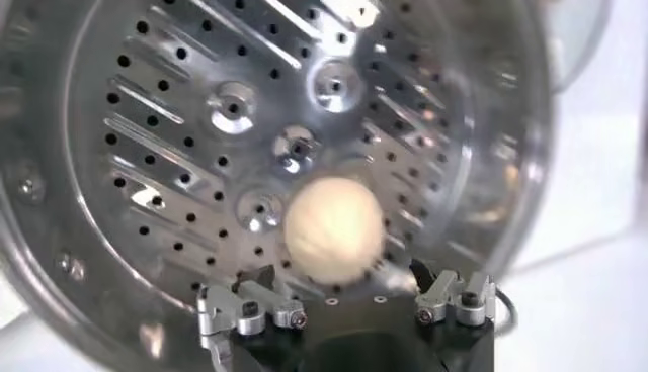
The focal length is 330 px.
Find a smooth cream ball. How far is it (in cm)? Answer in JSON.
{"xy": [333, 231], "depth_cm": 20.9}
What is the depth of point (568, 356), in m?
0.569
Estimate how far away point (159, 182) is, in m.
0.223
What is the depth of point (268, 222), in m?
0.249
